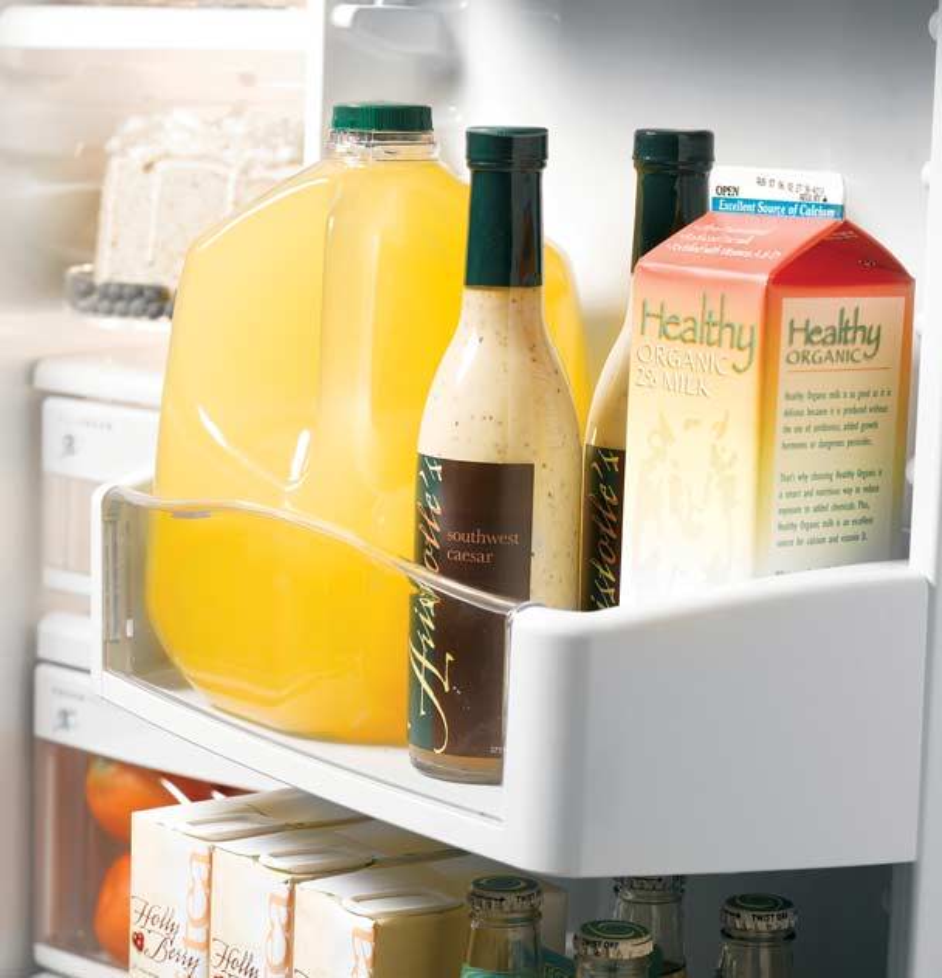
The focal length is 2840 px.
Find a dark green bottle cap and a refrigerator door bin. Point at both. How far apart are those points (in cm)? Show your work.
Dark green bottle cap: at (381, 117), depth ≈ 115.7 cm
Refrigerator door bin: at (608, 716), depth ≈ 100.9 cm
Gap across the image ≈ 24.8 cm
Depth gap = 115.7 - 100.9 = 14.8 cm
Straight-line distance = √(gap across the image² + depth gap²) = √(24.8² + 14.8²) = 28.9 cm
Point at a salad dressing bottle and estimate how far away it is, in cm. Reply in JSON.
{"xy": [493, 468], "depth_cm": 106.2}
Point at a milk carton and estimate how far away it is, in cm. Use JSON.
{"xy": [766, 403], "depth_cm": 102.6}
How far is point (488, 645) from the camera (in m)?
1.05
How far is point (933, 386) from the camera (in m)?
1.04
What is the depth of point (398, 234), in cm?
114.1
